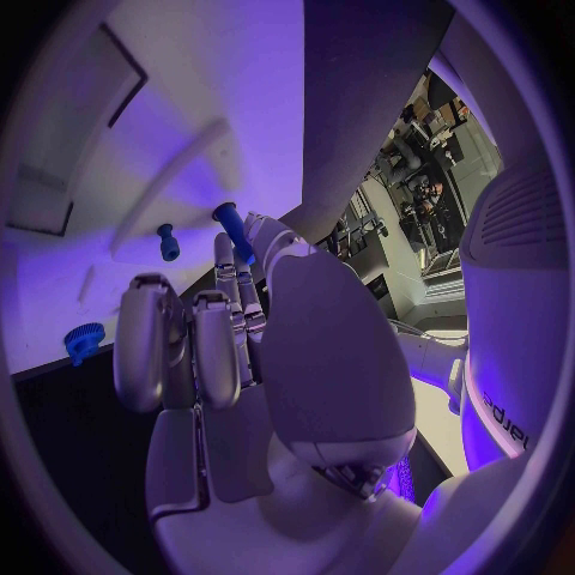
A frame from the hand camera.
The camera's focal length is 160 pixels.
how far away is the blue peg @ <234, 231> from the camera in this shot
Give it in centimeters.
12.5 cm.
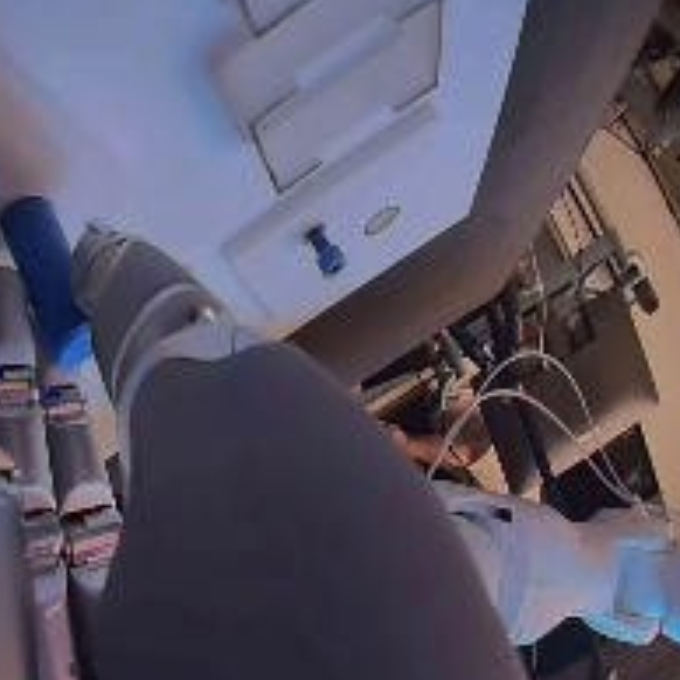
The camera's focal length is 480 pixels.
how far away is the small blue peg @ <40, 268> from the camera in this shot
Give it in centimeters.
10.9 cm.
